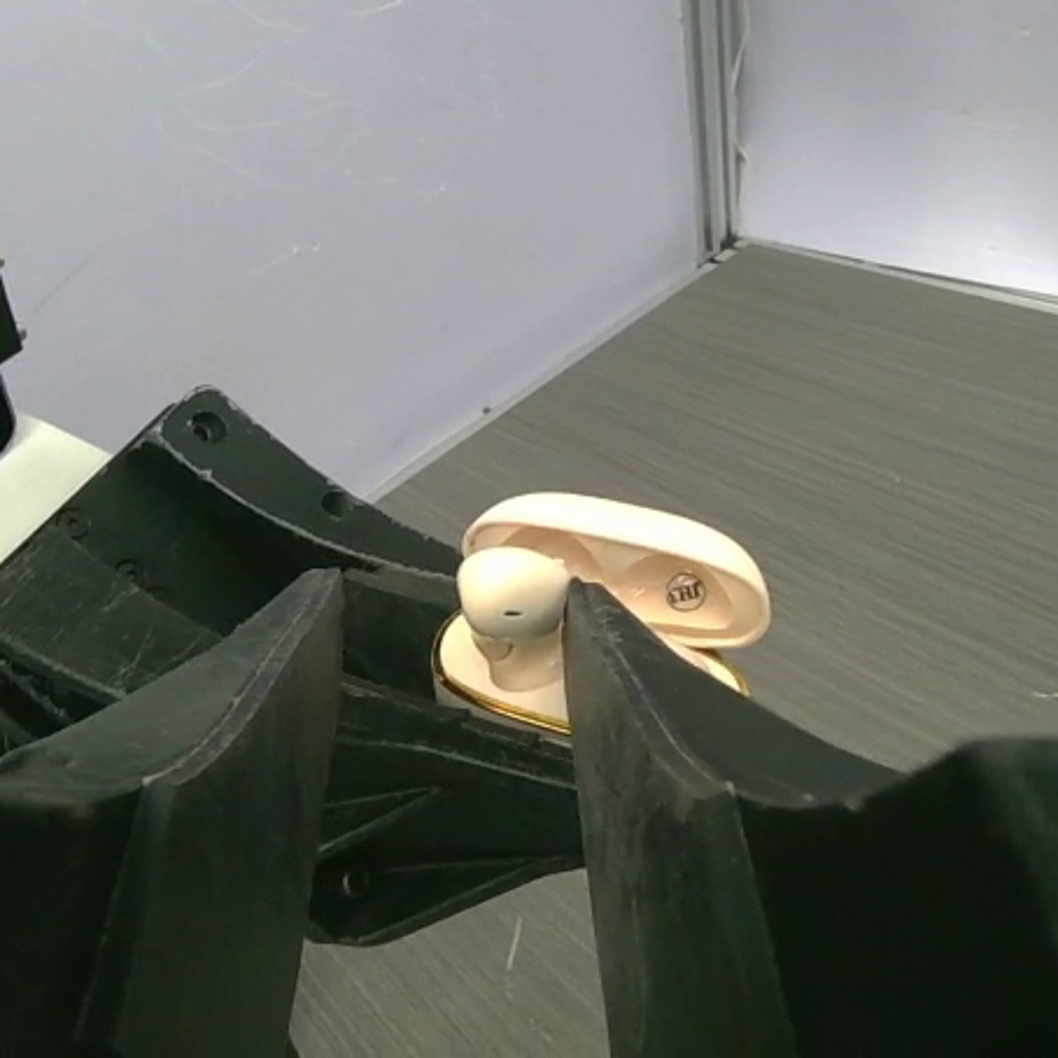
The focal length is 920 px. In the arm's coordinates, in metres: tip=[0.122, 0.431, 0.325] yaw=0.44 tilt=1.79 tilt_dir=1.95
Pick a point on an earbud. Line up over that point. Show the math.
Earbud: at (511, 590)
Going straight down, the gripper lands at: (475, 683)
Offset right in the picture ≈ 0.011 m
Offset up in the picture ≈ -0.002 m
Picture right, in the arm's axes = (cos(yaw), sin(yaw)) = (cos(0.44), sin(0.44)) = (0.905, 0.426)
Picture up, in the arm's axes = (-sin(yaw), cos(yaw)) = (-0.426, 0.905)
Move = offset right × picture right + offset up × picture up = 0.011 × (0.905, 0.426) + (-0.002) × (-0.426, 0.905) = (0.011, 0.003) m
New position = tip + move = (0.122, 0.431) + (0.011, 0.003) = (0.133, 0.434) m
Distance to move = √(0.011² + 0.003²) = 0.011 m
Lined up to begin with (within 0.02 m)? 0.011 < 0.02, so yes
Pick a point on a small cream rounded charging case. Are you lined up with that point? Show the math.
Small cream rounded charging case: at (676, 569)
Going straight down, the gripper lands at: (475, 683)
Offset right in the picture ≈ 0.038 m
Offset up in the picture ≈ 0.002 m
Picture right, in the arm's axes = (cos(yaw), sin(yaw)) = (cos(0.44), sin(0.44)) = (0.905, 0.426)
Picture up, in the arm's axes = (-sin(yaw), cos(yaw)) = (-0.426, 0.905)
Move = offset right × picture right + offset up × picture up = 0.038 × (0.905, 0.426) + 0.002 × (-0.426, 0.905) = (0.034, 0.018) m
New position = tip + move = (0.122, 0.431) + (0.034, 0.018) = (0.156, 0.449) m
Distance to move = √(0.034² + 0.018²) = 0.038 m
Lined up (within 0.02 m)? 0.038 ≥ 0.02, so no
